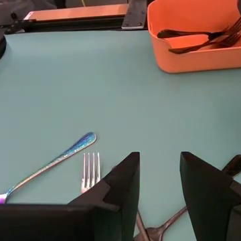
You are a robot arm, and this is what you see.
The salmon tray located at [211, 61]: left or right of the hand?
right
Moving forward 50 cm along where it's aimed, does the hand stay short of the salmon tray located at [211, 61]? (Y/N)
N
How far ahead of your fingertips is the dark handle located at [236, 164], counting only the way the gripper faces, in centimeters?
13.8 cm
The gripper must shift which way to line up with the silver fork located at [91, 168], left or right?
left
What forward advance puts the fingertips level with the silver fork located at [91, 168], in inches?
6.1 in
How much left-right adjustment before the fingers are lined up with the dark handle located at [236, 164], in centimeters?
11.0 cm right
